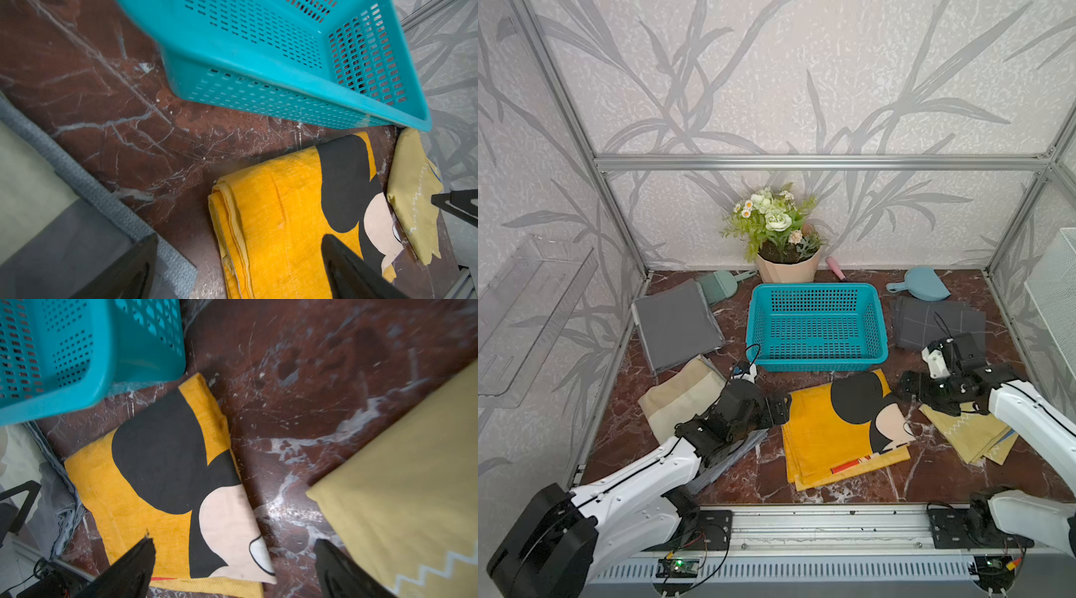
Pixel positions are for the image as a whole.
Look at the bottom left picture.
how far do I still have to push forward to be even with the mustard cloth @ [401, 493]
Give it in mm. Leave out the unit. 33
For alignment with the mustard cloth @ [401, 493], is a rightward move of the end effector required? yep
